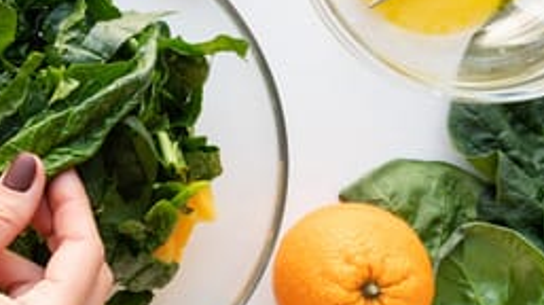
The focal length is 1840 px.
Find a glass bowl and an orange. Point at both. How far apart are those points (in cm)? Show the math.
Glass bowl: at (221, 121), depth ≈ 83.8 cm
Orange: at (352, 278), depth ≈ 81.7 cm
Difference across the image ≈ 9.0 cm
Depth difference = 83.8 − 81.7 = 2.1 cm
Straight-line distance = √(difference across the image² + depth difference²) = √(9.0² + 2.1²) = 9.2 cm
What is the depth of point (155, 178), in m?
0.79
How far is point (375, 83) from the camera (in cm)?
89.2
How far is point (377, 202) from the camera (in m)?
0.87
